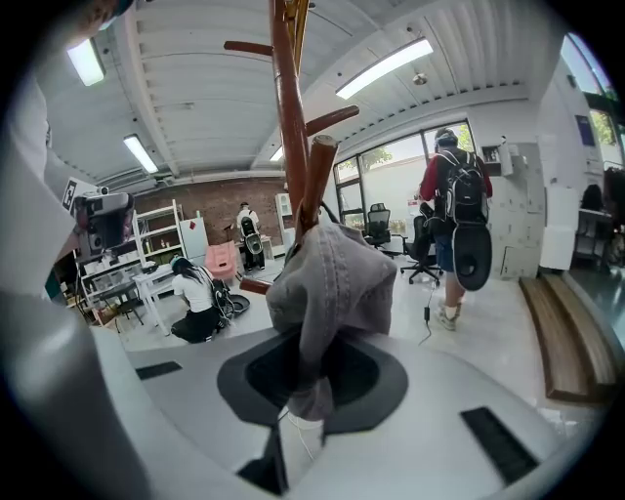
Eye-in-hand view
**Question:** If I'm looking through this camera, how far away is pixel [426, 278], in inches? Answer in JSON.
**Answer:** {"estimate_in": 72.4}

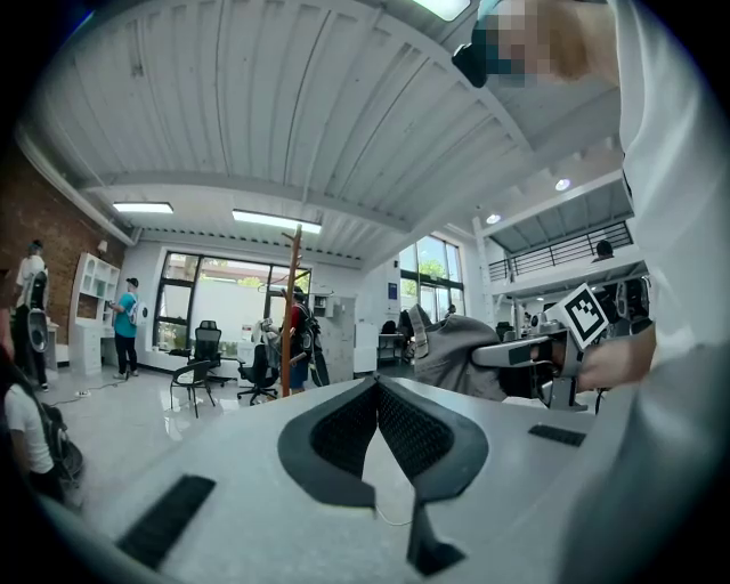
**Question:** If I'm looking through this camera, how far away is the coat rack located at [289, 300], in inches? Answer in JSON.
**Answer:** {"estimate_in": 29.6}

